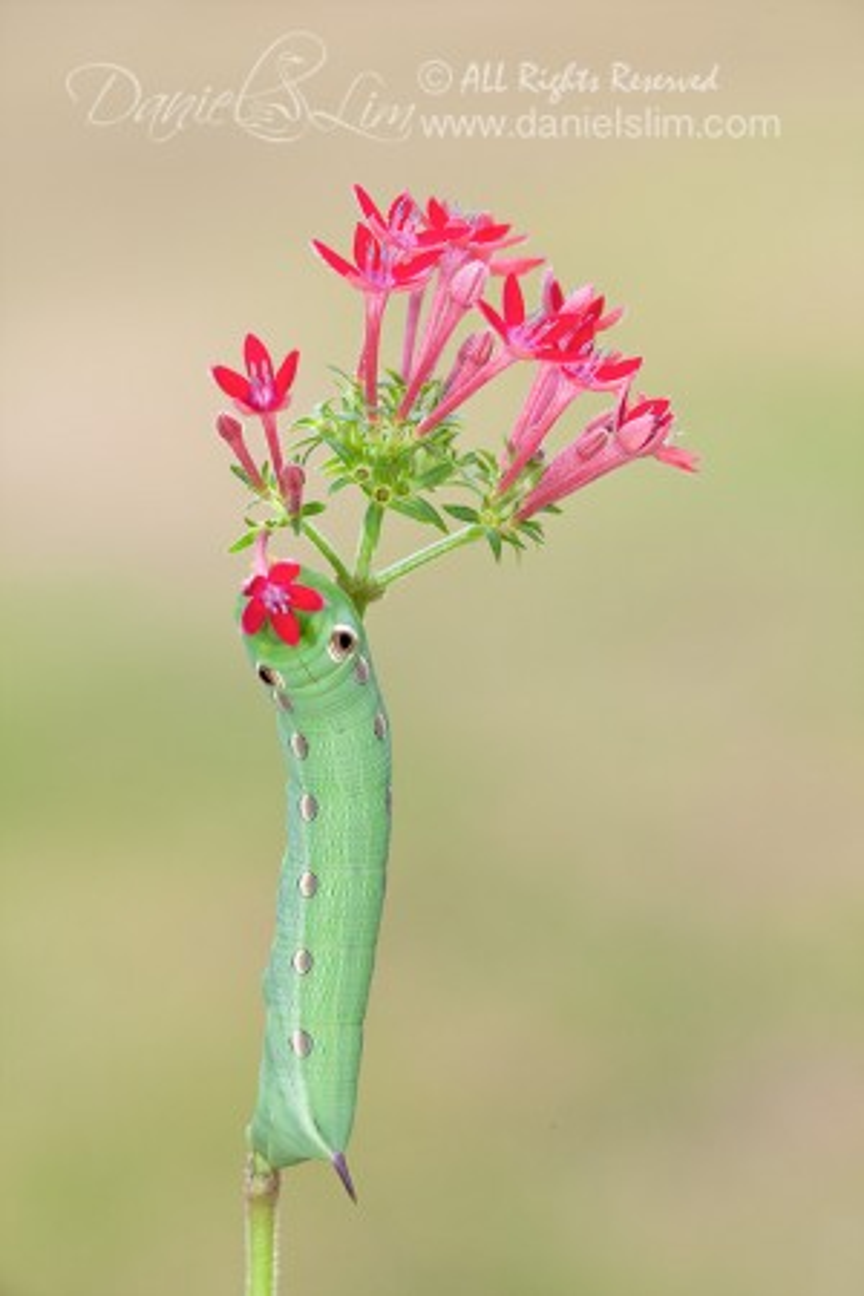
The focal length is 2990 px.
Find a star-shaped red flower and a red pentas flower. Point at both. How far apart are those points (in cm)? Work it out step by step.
Star-shaped red flower: at (277, 603), depth: about 35.4 cm
Red pentas flower: at (609, 450), depth: about 36.1 cm
Difference in the image plane: about 4.4 cm
Depth difference = 36.1 - 35.4 = 0.7 cm
Distance = sqrt(difference in the image plane^2 + depth difference^2) = sqrt(4.4^2 + 0.7^2) = 4.5 cm
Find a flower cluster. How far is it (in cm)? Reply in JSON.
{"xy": [433, 387], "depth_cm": 36.3}
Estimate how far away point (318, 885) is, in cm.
38.2
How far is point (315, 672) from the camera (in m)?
0.369
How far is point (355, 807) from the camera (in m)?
0.380
